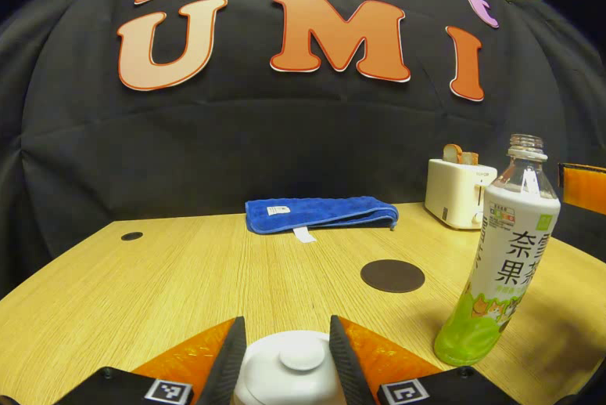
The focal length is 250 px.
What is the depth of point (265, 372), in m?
0.12
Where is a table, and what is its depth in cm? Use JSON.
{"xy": [159, 283], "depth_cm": 34.2}
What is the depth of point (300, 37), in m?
0.45
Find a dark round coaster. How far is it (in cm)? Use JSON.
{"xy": [392, 276], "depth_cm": 34.0}
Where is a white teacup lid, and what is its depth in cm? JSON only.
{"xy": [292, 377], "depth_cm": 11.0}
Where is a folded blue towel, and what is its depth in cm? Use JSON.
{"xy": [320, 213], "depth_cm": 58.6}
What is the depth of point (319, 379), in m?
0.11
